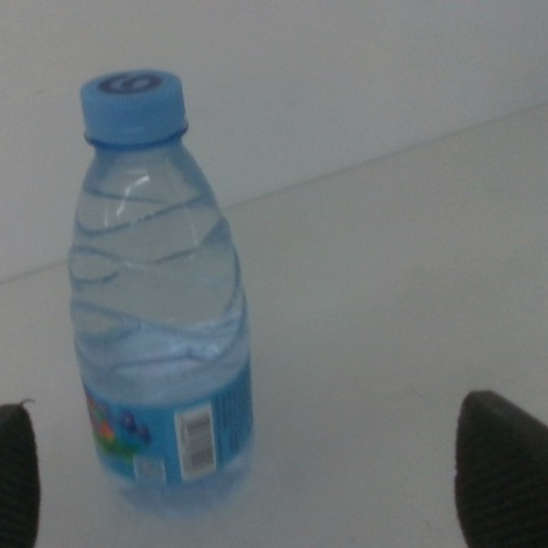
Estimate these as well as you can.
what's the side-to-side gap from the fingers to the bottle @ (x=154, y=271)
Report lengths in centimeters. 2.5cm left to line up with the bottle @ (x=154, y=271).
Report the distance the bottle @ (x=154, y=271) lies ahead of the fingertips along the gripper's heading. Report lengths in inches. Estimated 4.0in.
